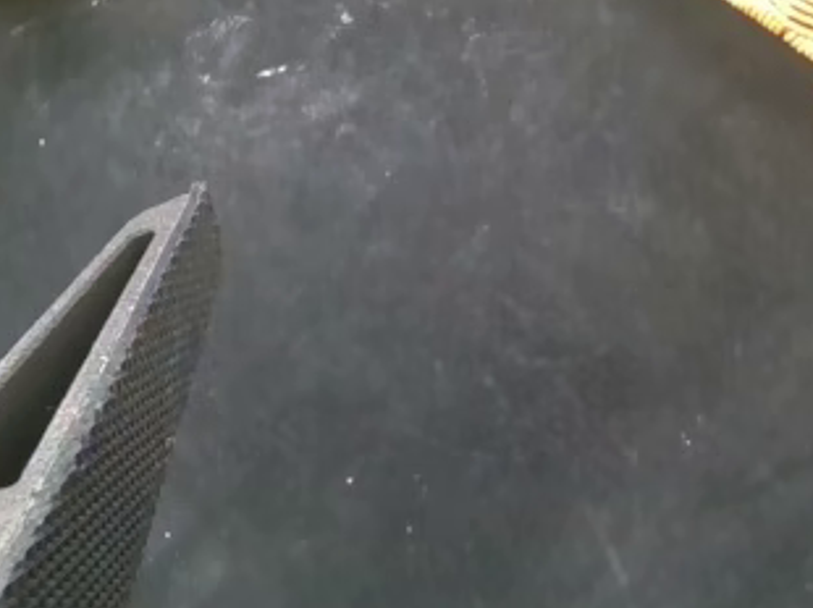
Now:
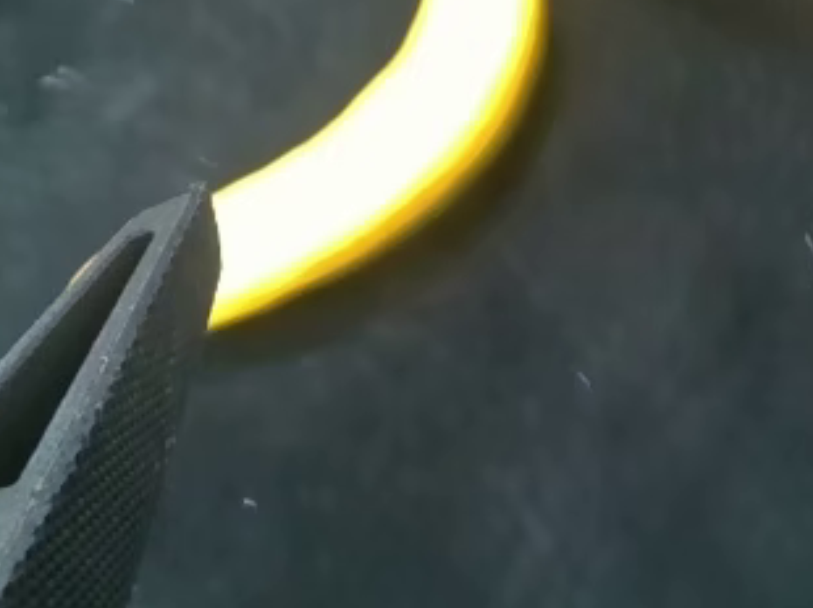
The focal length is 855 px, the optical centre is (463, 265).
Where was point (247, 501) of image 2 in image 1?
[347, 480]
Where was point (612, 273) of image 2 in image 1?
[728, 352]
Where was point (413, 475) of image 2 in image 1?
[511, 486]
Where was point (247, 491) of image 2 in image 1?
[347, 469]
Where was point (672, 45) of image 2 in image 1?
out of view
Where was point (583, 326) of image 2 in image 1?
[693, 391]
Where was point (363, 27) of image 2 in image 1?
[552, 96]
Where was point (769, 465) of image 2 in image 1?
out of view
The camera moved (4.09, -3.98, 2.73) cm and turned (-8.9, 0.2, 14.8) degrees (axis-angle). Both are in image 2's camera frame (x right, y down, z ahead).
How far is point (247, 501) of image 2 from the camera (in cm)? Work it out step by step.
In image 1: (347, 480)
Lens distortion: small
Corrected for the turn = (347, 480) rotated by (8.9, -0.2, -14.8) degrees = (388, 366)
Parallax in x = 388 − 247 = 141 px
Pixels from centre = 388 − 463 = -75 px
Depth = (focal length × move right − pixels from centre × move ahead) / parallax = (855 × 4.09 − (-75) × 2.73) / 141 = (3496.95 − (-204.75)) / 141 = 3701.7 / 141 = 26.3 cm
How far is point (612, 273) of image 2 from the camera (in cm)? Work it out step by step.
In image 1: (728, 352)
Lens distortion: small
Corrected for the turn = (728, 352) rotated by (8.9, -0.2, -14.8) degrees = (722, 150)
Parallax in y = 150 − 273 = -123 px
Pixels from centre = 150 − 265 = -115 px
Depth = (focal length × move down − pixels from centre × move ahead) / parallax = (855 × (-3.98) − (-115) × 2.73) / (-123) = (-3402.9 − (-313.95)) / (-123) = -3088.95 / (-123) = 25.1 cm
